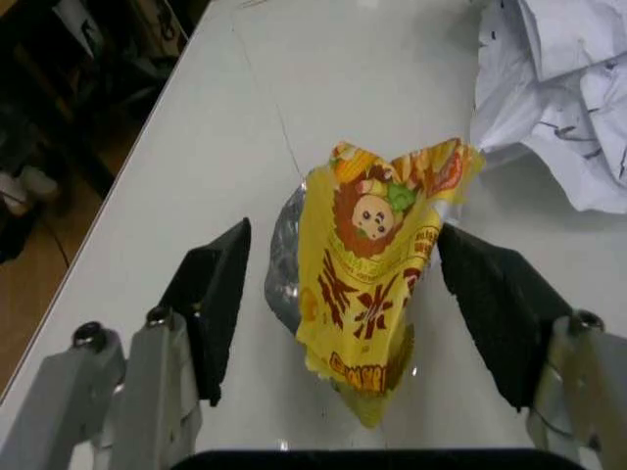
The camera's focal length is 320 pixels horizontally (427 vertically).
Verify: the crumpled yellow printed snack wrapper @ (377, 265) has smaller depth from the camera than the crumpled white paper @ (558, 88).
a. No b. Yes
b.

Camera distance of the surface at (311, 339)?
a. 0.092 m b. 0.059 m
a.

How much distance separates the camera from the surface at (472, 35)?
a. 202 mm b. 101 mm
a.

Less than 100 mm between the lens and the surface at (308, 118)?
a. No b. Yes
a.

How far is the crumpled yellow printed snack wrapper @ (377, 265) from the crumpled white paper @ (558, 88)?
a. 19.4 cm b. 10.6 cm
b.

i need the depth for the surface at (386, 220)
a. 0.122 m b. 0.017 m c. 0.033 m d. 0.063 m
a.

